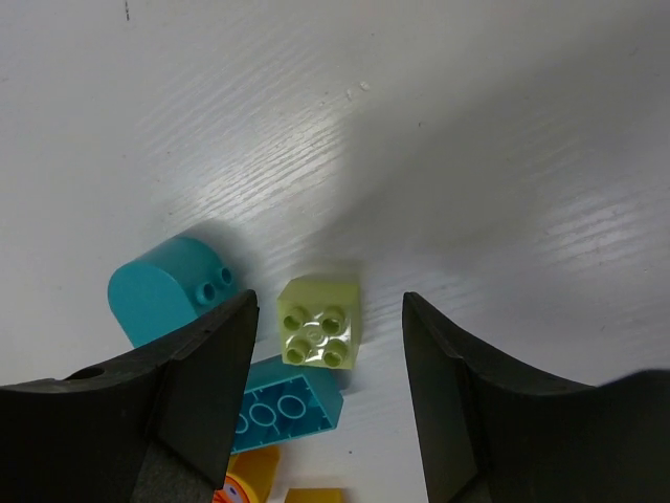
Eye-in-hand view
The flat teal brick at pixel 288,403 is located 66 millimeters from the end effector's fingertips.
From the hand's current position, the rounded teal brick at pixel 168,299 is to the left.
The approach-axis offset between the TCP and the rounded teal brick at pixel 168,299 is 7 millimeters.
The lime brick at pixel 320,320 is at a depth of 163 millimeters.
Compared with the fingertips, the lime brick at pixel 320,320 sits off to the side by 3 millimeters left.
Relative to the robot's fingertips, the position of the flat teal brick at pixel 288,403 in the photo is lower.
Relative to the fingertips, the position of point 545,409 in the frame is lower.
